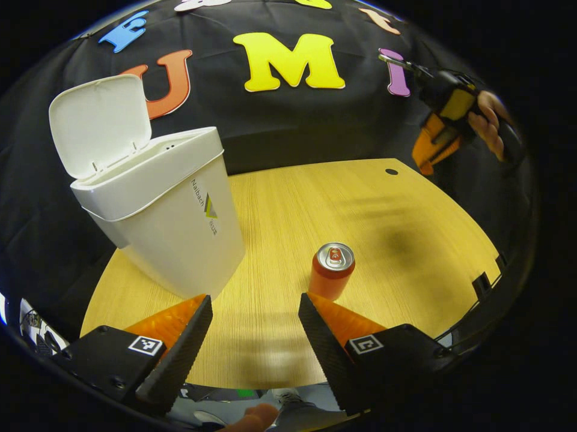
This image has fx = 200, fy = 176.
The additional distance from the camera to the point at column 297, row 172, beyond the point at column 413, row 253, is 13.2 inches.
In camera coordinates, the point at column 202, row 168 has a depth of 8.7 inches.
The depth of the point at column 233, row 183 is 25.6 inches.
The z-distance from the camera to the point at column 393, row 243 is 15.2 inches.
The Euclidean distance from the point at column 393, row 243 to the point at column 202, row 168 measures 16.2 inches.
In the comparison between the point at column 265, row 242 and the point at column 392, row 267, the closer to the camera is the point at column 392, row 267.
